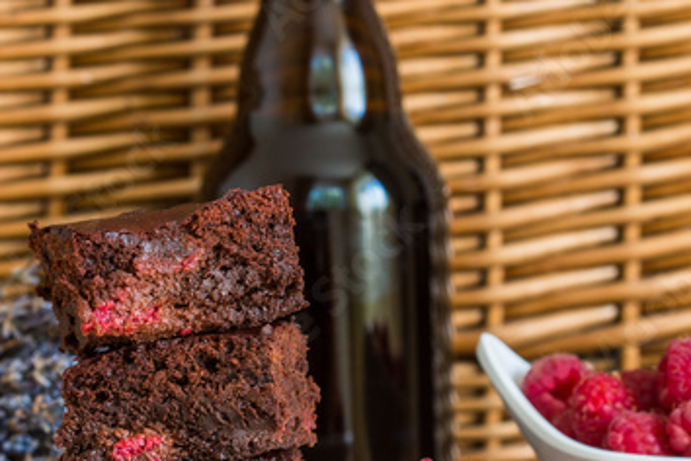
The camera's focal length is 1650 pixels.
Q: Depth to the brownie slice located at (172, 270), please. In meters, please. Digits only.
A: 0.372
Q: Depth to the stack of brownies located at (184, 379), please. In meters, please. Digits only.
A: 0.373
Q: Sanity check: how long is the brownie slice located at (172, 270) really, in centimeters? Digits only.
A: 5.9
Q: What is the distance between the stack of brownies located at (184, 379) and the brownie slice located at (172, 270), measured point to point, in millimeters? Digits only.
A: 25
